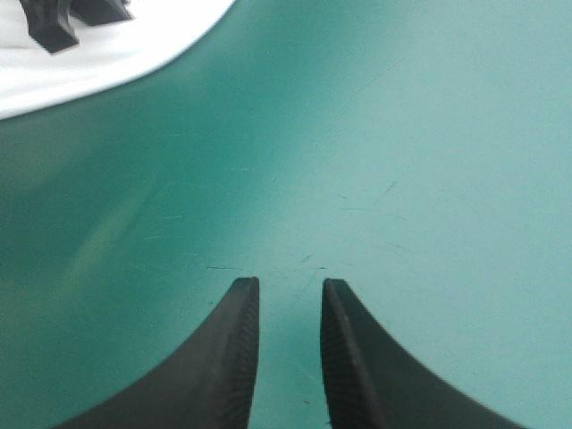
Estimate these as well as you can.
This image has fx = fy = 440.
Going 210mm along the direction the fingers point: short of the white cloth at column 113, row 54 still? yep
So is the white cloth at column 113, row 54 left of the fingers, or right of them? left
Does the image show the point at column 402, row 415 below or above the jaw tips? below
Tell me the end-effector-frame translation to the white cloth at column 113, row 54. left: 146mm, up: 51mm, forward: 287mm
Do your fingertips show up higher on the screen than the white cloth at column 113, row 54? nope
